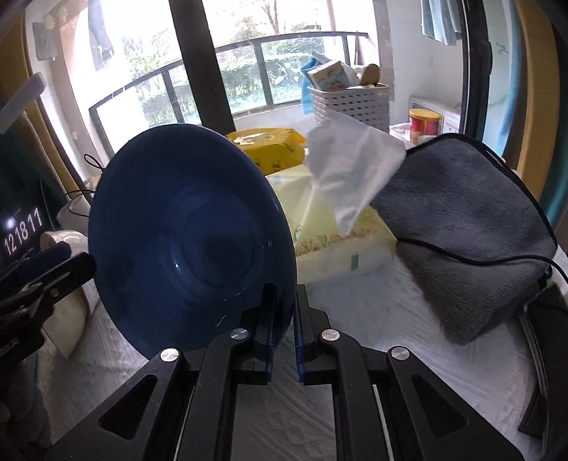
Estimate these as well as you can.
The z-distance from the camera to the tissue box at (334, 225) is 15.7 centimeters.
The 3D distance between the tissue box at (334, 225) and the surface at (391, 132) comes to 31.4 centimeters.
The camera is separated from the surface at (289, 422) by 10.9 centimeters.
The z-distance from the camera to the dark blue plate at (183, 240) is 16.8 centimeters.
